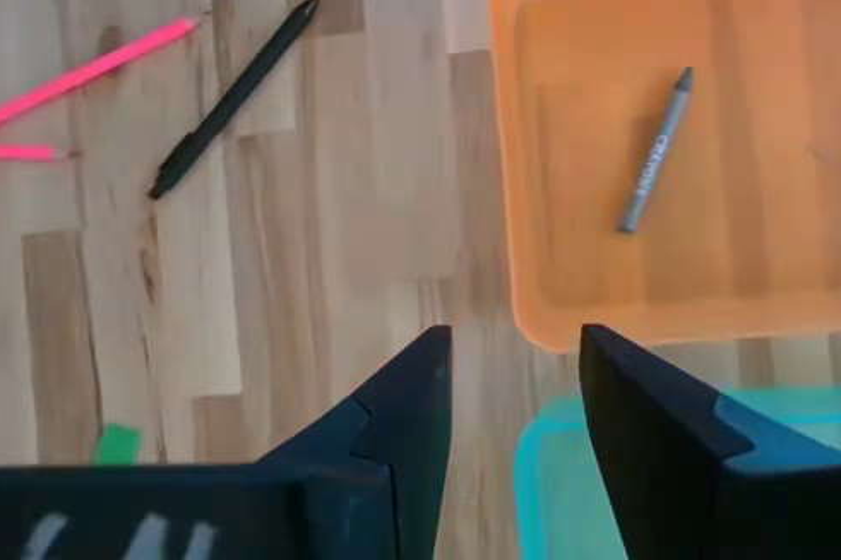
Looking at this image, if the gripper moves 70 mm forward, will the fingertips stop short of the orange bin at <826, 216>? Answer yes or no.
yes
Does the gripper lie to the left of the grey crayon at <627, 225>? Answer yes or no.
yes
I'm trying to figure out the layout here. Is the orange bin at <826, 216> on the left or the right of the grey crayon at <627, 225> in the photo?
right
